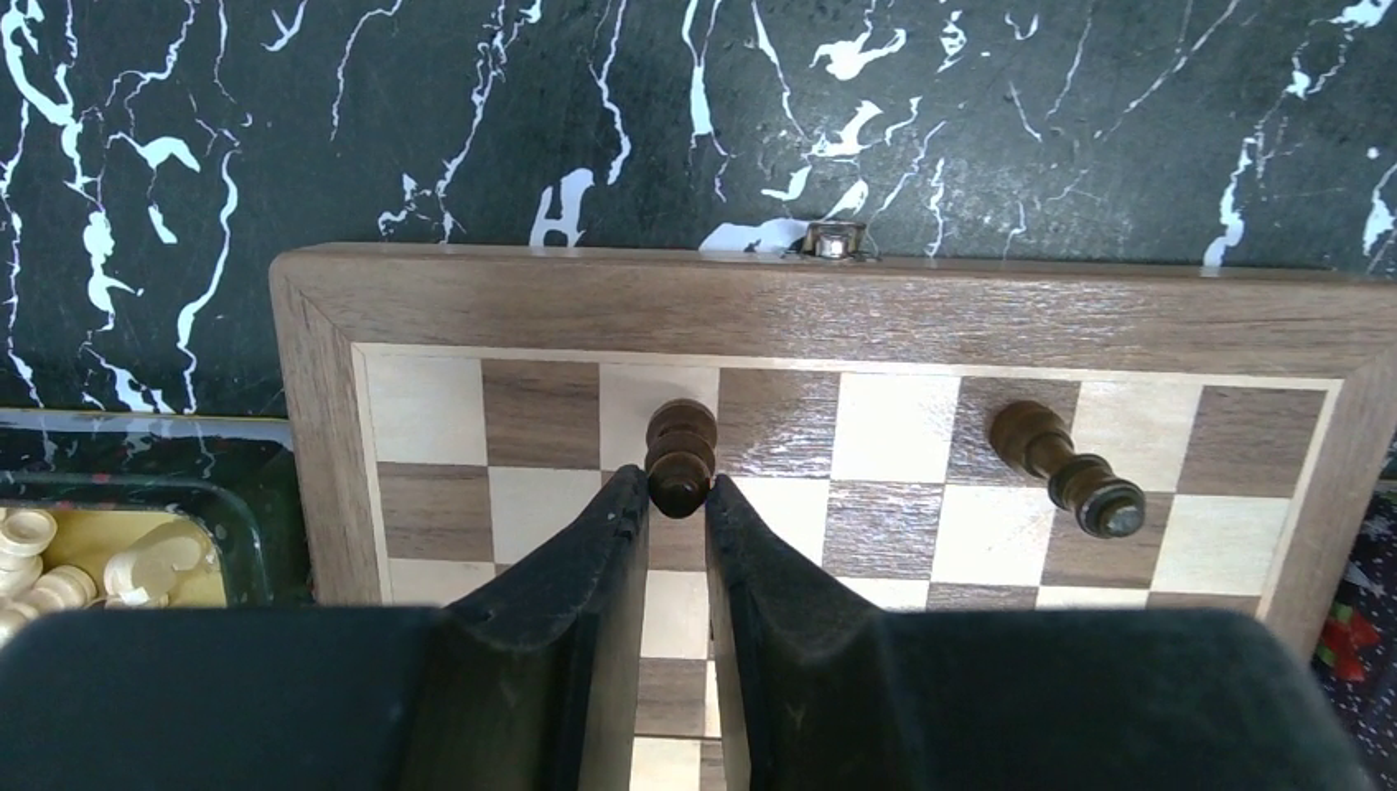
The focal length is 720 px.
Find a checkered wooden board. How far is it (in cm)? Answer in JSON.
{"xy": [855, 454], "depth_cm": 18.7}
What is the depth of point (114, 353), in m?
0.212
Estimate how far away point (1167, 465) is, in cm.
18.5
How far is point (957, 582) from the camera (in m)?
0.198
